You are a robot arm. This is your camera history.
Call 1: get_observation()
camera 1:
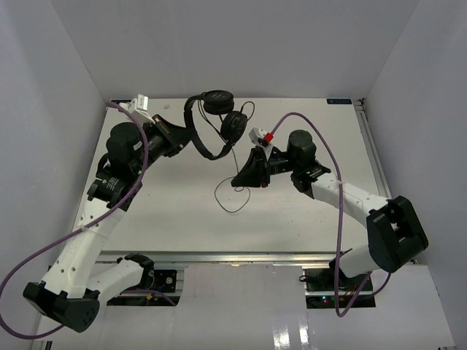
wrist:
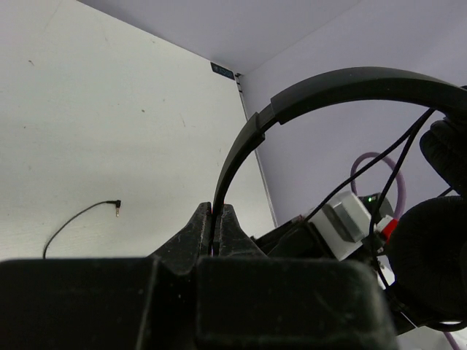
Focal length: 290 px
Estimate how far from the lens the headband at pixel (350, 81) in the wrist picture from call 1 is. Around 9.4 centimetres.
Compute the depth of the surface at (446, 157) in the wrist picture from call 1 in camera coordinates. 12.2 centimetres from the camera.
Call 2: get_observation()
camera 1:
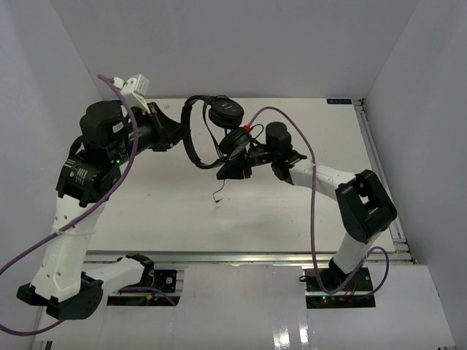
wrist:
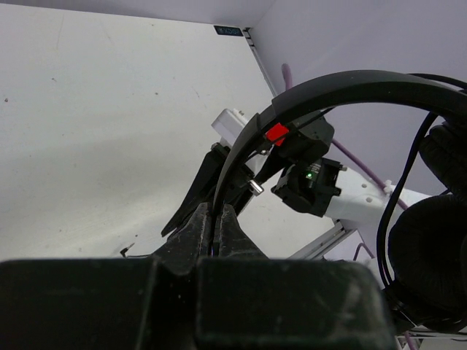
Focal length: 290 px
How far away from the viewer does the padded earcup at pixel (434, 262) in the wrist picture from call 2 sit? It's 16.0 centimetres away.
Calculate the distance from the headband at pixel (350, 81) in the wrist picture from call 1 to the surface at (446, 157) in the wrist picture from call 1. 6.5 centimetres
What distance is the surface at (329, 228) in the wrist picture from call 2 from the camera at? I'd estimate 83.5 centimetres.
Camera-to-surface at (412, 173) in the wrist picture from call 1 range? It's roughly 68.9 centimetres from the lens.
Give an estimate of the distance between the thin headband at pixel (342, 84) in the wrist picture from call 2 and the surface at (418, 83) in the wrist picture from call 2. Around 2.6 centimetres, point to point.
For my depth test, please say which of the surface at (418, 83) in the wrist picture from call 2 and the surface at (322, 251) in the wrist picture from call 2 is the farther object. Looks like the surface at (322, 251) in the wrist picture from call 2.
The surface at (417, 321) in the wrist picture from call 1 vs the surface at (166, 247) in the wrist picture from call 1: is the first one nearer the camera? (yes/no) No
